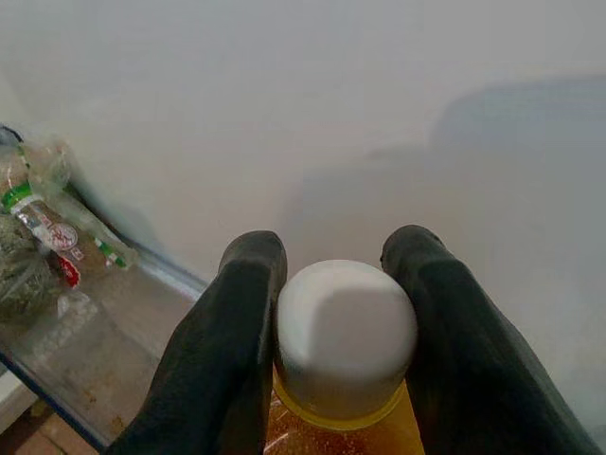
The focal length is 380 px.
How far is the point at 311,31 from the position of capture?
0.13m

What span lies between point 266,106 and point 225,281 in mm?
103

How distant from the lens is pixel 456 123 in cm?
11.8

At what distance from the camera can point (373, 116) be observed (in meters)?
0.13

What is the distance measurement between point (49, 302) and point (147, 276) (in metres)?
0.07

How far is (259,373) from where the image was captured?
6.1 centimetres

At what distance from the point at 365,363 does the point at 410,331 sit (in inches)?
0.43

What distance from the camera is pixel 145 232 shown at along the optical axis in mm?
298

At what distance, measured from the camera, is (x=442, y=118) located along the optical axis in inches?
4.70

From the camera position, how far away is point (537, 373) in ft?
0.20

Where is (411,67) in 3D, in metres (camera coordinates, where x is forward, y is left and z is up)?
(0.115, -0.033, 0.046)

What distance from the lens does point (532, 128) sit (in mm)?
107

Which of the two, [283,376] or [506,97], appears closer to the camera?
[283,376]

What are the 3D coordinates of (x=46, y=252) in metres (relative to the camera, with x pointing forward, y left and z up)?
(0.298, 0.197, -0.024)

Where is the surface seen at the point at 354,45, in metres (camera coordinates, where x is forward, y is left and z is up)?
(0.121, -0.017, 0.055)

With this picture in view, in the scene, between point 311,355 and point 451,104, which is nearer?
point 311,355

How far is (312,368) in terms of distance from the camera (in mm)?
67

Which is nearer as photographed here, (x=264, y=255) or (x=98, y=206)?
(x=264, y=255)

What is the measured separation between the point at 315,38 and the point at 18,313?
0.30 m

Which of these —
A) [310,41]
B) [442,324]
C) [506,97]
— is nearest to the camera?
[442,324]

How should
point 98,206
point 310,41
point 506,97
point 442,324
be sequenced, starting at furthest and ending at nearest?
point 98,206 > point 310,41 > point 506,97 > point 442,324

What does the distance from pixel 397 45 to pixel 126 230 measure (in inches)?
10.60

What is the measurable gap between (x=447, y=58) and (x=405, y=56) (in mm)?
12
